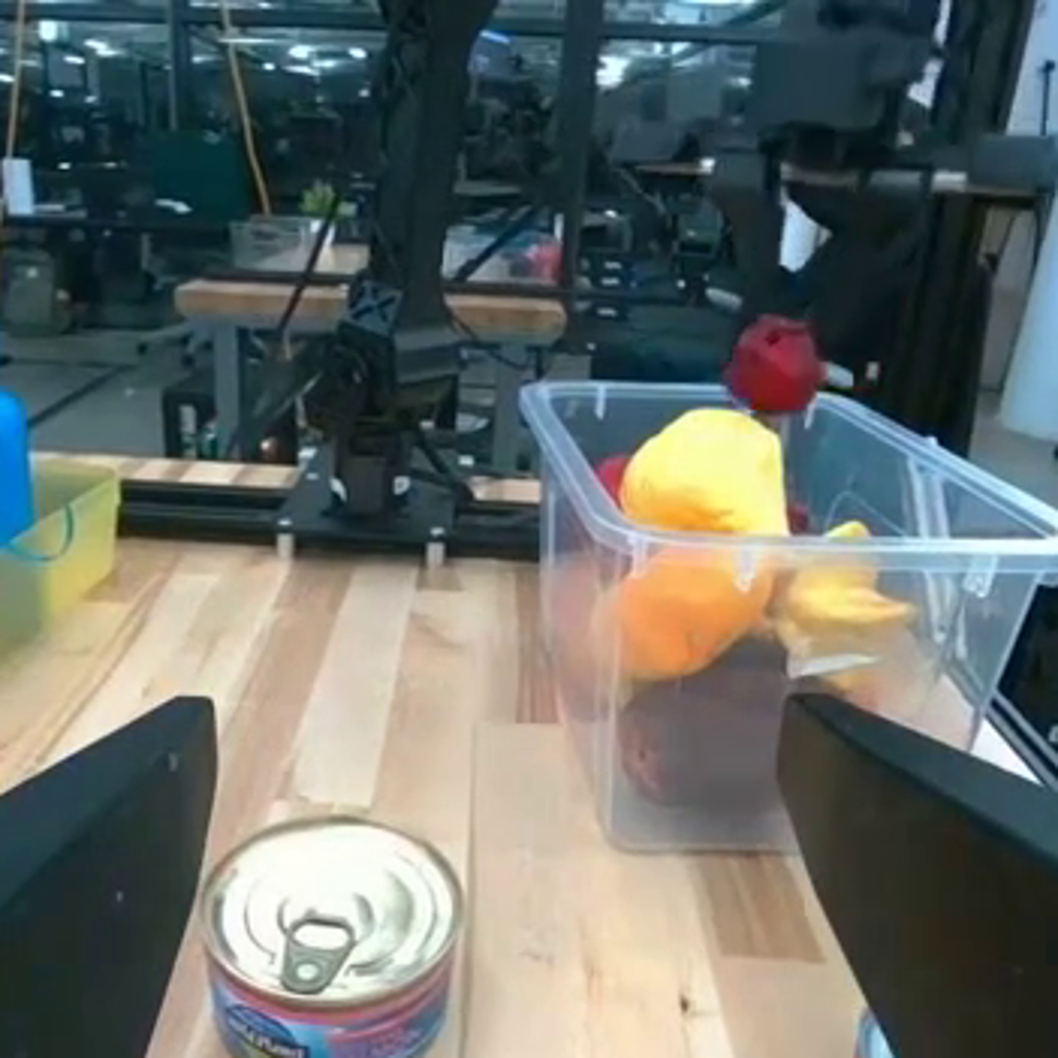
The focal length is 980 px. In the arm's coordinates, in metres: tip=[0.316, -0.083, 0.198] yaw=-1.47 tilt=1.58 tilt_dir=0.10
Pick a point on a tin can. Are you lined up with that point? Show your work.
Tin can: at (330, 941)
Spot straight below the gripper: below the picture
Gap right in the picture ~ -0.031 m
Gap up in the picture ~ 0.153 m
Picture right, in the arm's axes = (cos(yaw), sin(yaw)) = (cos(-1.47), sin(-1.47)) = (0.101, -0.995)
Picture up, in the arm's axes = (-sin(yaw), cos(yaw)) = (0.995, 0.101)
Move = gap right * picture right + gap up * picture up = -0.031 * (0.101, -0.995) + 0.153 * (0.995, 0.101) = (0.149, 0.046) m
Target = tip + move = (0.316, -0.083) + (0.149, 0.046) = (0.465, -0.037) m
Distance to move = sqrt(0.149**2 + 0.046**2) = 0.156 m
Lined up (within 0.02 m)? 0.156 >= 0.02, so no
